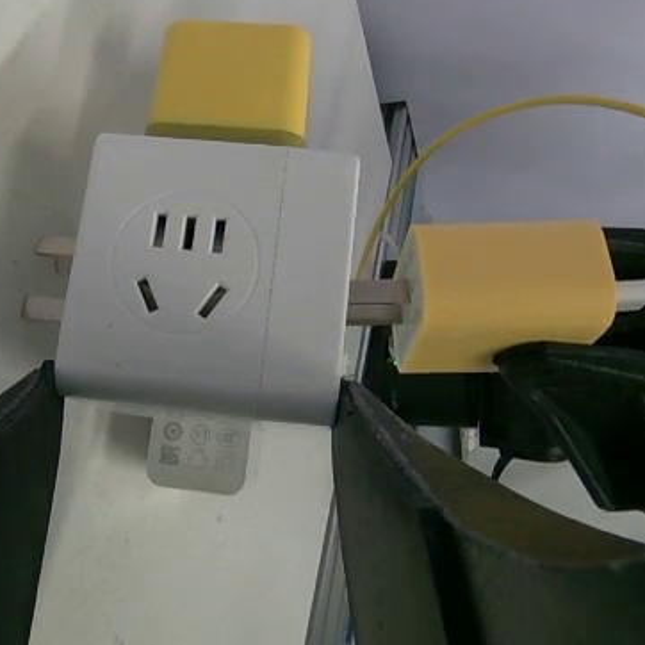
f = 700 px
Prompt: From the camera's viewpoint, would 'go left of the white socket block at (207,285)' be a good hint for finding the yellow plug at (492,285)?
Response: No.

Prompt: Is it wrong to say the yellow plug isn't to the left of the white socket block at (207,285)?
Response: No.

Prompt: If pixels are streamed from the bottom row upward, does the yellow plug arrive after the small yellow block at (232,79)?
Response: No.

